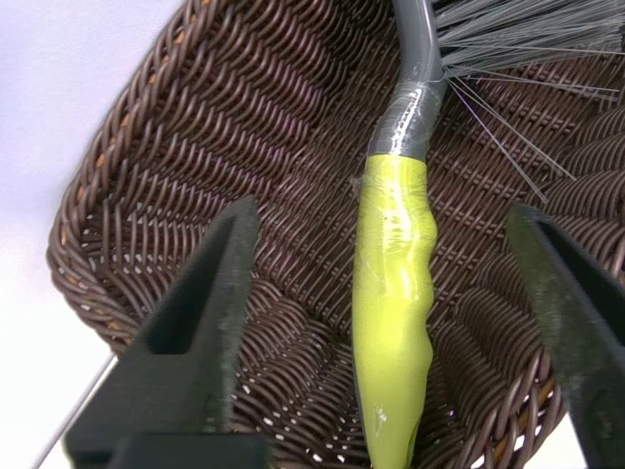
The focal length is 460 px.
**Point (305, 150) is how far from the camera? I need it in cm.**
27.2 cm

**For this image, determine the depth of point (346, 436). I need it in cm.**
18.9 cm

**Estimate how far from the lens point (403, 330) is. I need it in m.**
0.159 m

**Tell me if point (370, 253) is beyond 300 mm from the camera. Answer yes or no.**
no

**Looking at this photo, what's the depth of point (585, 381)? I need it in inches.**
3.3 in

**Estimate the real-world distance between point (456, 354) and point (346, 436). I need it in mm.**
59 mm

